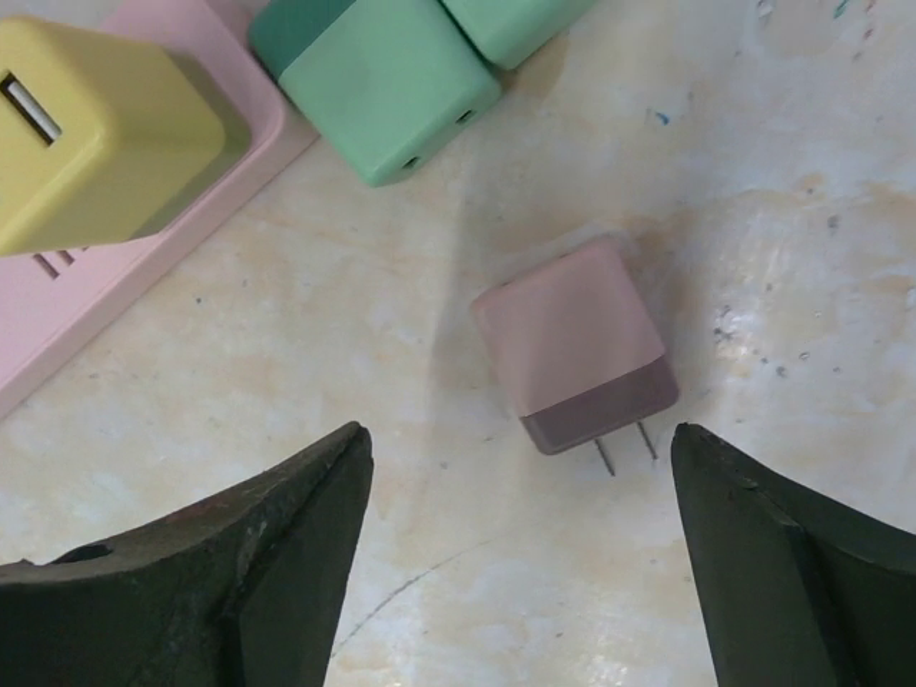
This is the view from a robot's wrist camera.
Which horizontal direction in the frame leads the teal plug at <374, 65> to the yellow plug at <92, 129>?
left

Quick check: is the hand left or right of the pink power strip at <25, 307> in the frame?
right

Which way, closer to the camera or farther from it, must the pink power strip at <25, 307> be carried to arrive at the yellow plug at <92, 129>?
closer

For the pink power strip at <25, 307> to reach the teal plug at <374, 65>, which vertical direction in the image does it need to move?
up

Assuming the yellow plug at <92, 129> stays put, should the pink power strip at <25, 307> be carried down or up in the picture to reach it?
up

